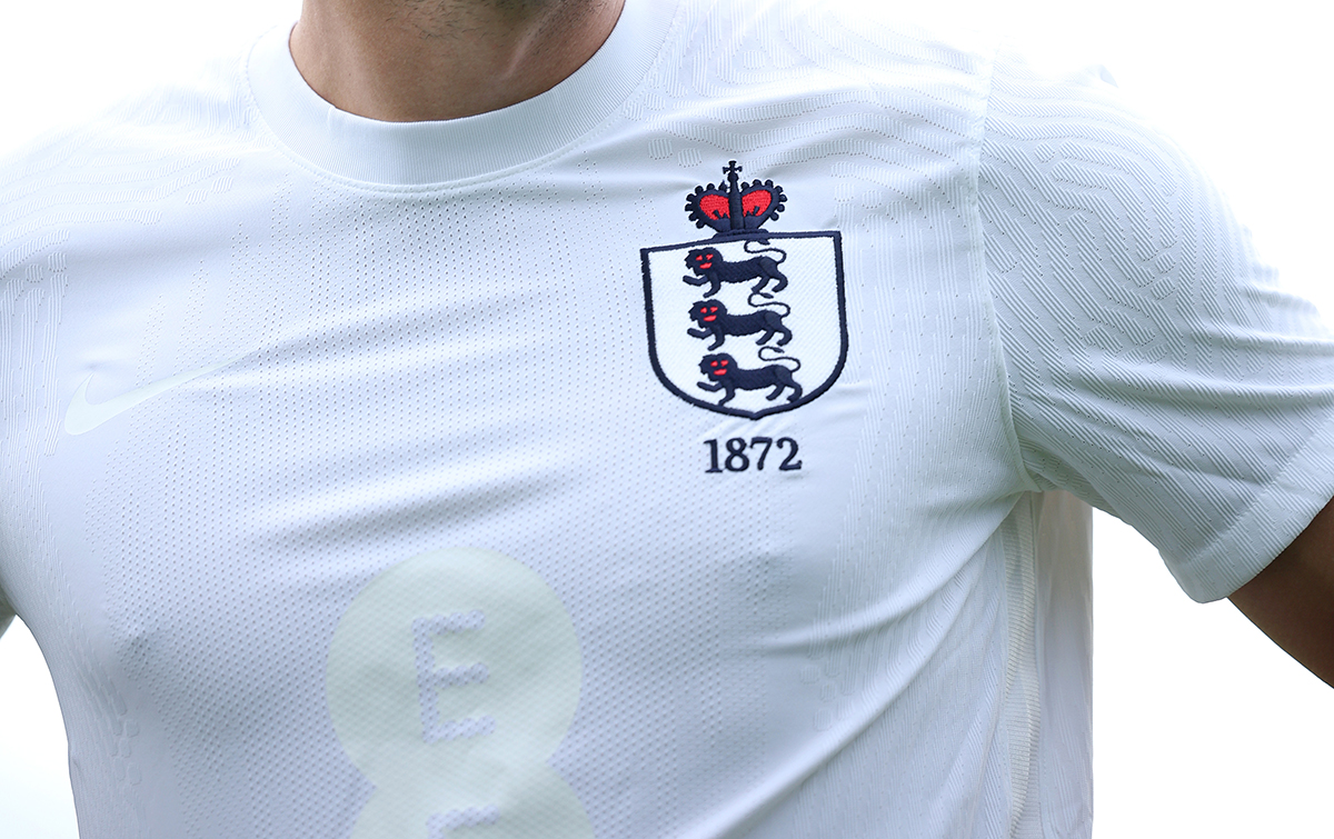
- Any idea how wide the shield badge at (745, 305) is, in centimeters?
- The shield badge at (745, 305) has a width of 8 cm.
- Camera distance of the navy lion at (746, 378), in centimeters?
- The navy lion at (746, 378) lies at roughly 81 cm from the camera.
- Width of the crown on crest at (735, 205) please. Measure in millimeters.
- Edge to edge, the crown on crest at (735, 205) spans 42 mm.
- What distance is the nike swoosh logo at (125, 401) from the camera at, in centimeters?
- The nike swoosh logo at (125, 401) sits 85 cm from the camera.
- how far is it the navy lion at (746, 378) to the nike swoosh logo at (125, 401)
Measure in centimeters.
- Taking depth into account, the navy lion at (746, 378) and the nike swoosh logo at (125, 401) are 27 cm apart.
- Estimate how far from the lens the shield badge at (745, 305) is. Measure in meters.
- Along the camera's viewing axis, the shield badge at (745, 305) is 0.82 m out.
